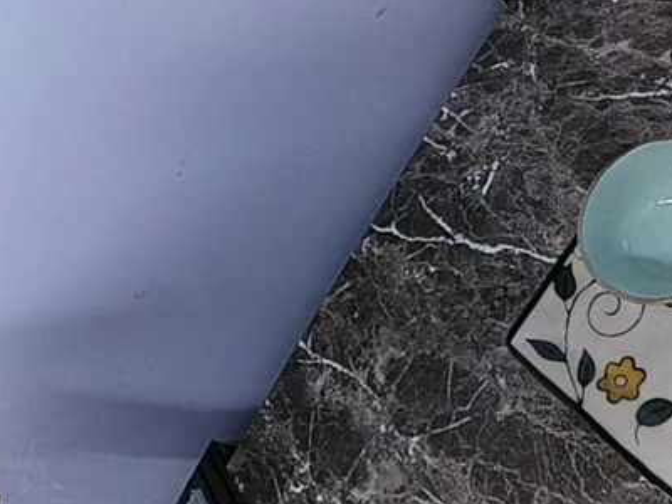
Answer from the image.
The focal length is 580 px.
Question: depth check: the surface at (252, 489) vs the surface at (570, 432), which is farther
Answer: surface at (252, 489)

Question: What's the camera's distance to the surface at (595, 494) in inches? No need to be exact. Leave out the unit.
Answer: 14

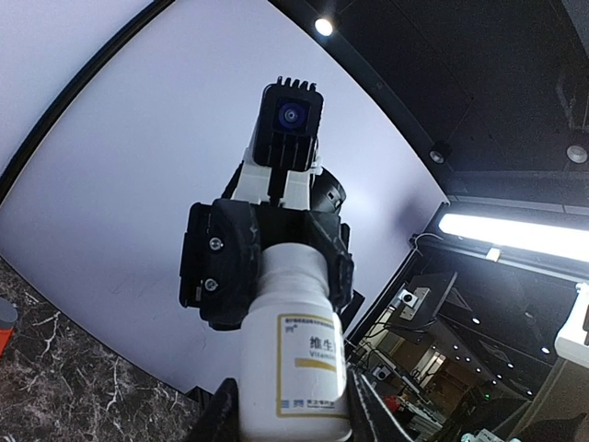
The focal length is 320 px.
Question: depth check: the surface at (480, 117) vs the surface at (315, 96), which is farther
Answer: surface at (480, 117)

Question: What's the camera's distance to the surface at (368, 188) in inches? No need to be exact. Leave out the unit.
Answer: 34

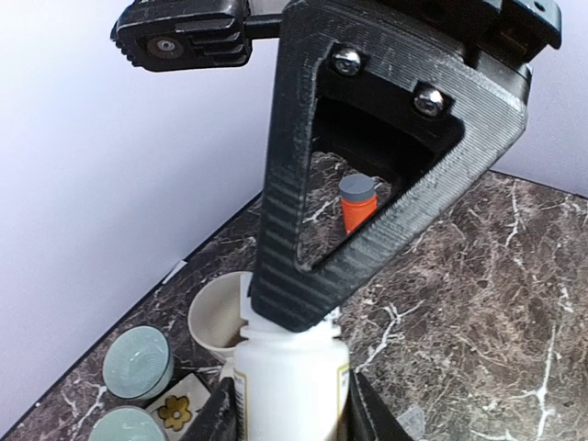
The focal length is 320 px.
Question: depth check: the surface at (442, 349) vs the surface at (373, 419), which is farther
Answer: surface at (442, 349)

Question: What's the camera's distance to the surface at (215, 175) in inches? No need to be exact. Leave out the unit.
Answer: 24

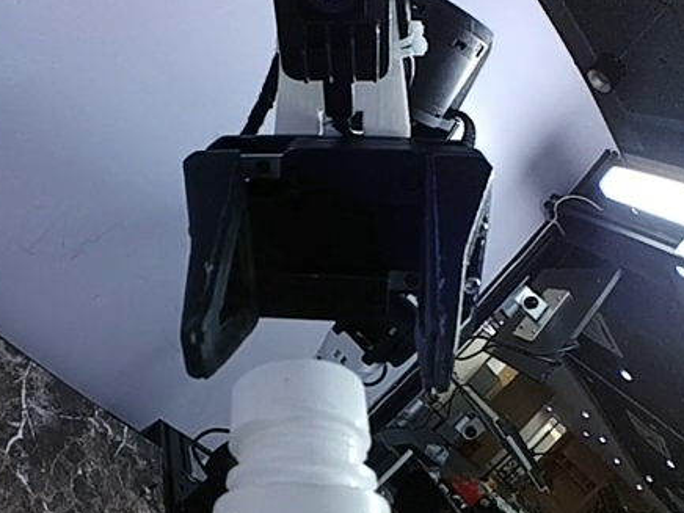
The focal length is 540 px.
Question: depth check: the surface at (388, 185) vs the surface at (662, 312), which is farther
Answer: surface at (662, 312)

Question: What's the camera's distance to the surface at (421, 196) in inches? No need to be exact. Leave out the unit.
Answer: 7

